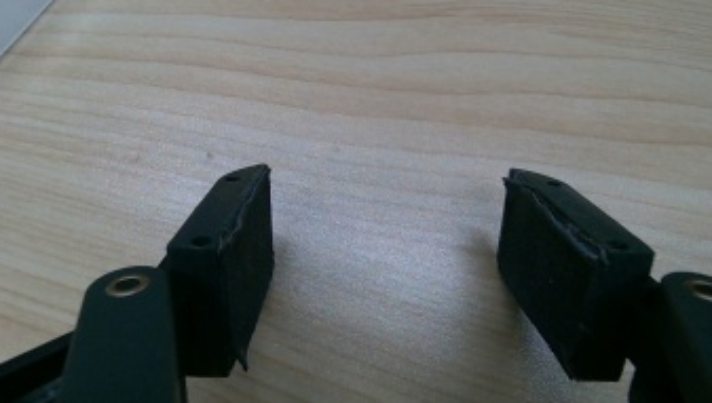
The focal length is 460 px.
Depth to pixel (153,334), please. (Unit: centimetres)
5.4 centimetres.

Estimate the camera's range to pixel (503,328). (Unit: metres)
0.102 metres.

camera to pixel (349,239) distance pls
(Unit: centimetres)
11.1 centimetres.

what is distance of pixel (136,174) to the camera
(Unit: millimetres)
118 millimetres.

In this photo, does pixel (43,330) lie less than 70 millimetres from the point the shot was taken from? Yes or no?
No.

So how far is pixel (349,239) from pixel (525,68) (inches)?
3.0 inches.

